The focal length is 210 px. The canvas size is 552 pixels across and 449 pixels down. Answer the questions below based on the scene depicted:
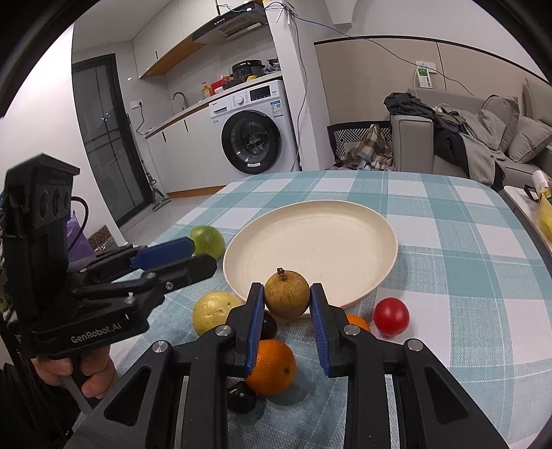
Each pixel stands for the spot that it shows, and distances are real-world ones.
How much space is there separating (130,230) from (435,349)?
7.916 feet

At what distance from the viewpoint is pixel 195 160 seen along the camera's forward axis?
1709 mm

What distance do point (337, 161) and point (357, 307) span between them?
1710 millimetres

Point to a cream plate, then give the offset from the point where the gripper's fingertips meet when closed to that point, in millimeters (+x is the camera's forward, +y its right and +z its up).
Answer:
(344, 221), offset (154, 79, 61)

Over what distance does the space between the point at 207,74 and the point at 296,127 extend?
134.0 cm

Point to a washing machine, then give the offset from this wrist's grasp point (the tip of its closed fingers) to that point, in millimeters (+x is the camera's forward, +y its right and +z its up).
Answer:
(255,134), offset (1333, -238, 829)

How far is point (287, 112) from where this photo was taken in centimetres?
117.4

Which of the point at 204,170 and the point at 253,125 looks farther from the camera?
the point at 204,170

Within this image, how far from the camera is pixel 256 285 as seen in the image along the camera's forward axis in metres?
0.12

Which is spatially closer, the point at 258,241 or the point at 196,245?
the point at 196,245

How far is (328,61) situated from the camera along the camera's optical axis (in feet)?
3.99

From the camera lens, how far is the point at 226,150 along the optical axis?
4.646 feet

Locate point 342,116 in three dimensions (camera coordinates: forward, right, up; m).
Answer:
(1.483, 0.459, 1.000)

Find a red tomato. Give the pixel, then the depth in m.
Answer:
[391, 316], 0.136 m

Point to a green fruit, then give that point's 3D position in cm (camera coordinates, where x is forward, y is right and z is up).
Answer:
(207, 240), at (26.0, -10.2, -0.2)

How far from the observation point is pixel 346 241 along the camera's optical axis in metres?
0.25

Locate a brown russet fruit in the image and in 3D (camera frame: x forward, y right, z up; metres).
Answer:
(286,293), at (0.109, 0.000, -0.029)

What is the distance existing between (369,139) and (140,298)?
1.70 meters

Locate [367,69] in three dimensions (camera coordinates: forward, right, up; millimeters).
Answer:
(1140, 626, 1301)

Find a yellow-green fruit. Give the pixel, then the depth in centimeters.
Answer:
[214,310], 14.8 centimeters

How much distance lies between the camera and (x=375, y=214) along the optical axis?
0.816 feet

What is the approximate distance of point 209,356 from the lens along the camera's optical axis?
6.3 centimetres

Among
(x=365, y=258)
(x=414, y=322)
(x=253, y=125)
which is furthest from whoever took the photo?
(x=253, y=125)
